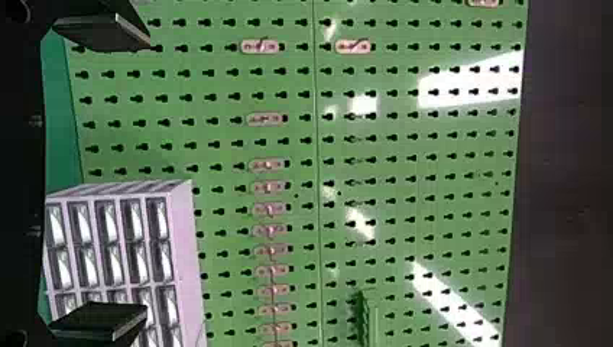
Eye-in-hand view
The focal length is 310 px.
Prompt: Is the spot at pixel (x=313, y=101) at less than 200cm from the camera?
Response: Yes.

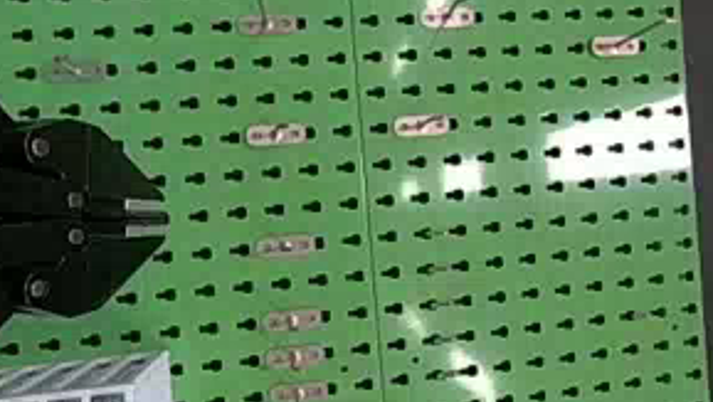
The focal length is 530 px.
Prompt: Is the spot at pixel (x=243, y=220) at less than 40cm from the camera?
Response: No.

